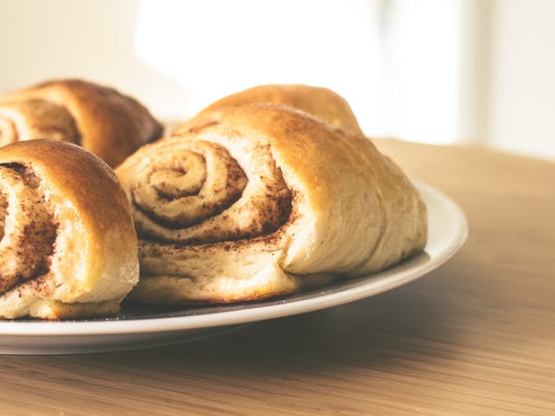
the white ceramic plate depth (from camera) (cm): 49.0
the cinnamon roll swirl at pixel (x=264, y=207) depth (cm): 54.2
